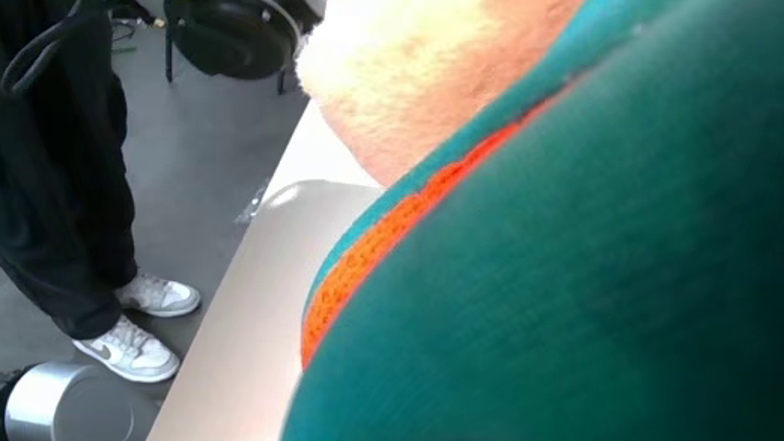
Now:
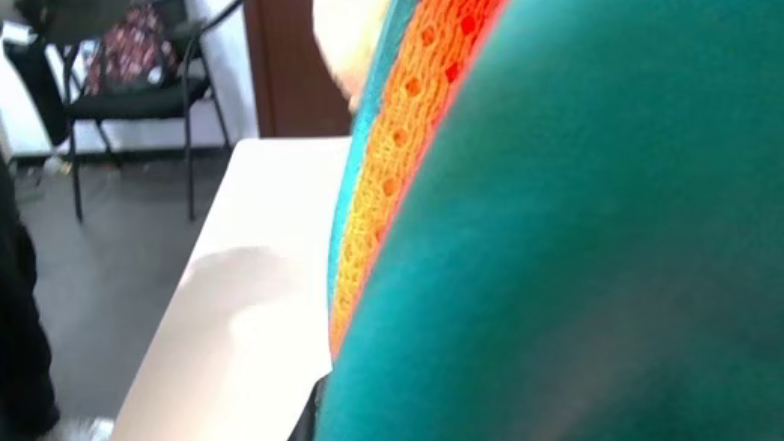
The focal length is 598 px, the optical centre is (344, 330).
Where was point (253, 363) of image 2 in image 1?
hidden
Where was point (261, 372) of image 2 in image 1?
hidden
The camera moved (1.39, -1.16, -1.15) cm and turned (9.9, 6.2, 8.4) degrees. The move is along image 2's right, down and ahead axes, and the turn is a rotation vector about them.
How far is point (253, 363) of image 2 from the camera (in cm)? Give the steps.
Match in image 1: hidden, so can't triangulate
Estimated depth ≈ 36.5 cm
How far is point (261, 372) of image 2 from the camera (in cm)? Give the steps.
Match in image 1: hidden, so can't triangulate
Estimated depth ≈ 35.8 cm
